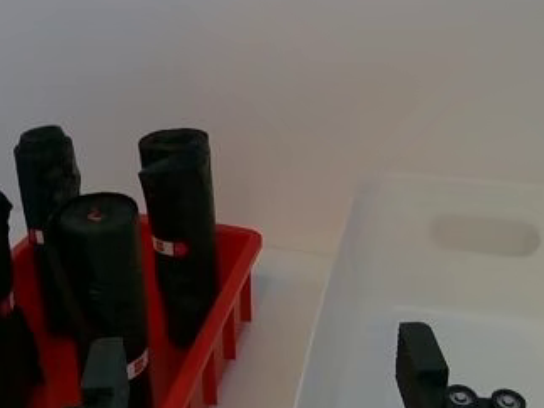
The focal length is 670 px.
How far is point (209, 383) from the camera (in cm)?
42.6
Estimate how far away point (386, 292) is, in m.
0.52
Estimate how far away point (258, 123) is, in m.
0.58
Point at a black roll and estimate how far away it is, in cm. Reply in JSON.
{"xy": [176, 159], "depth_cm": 42.4}
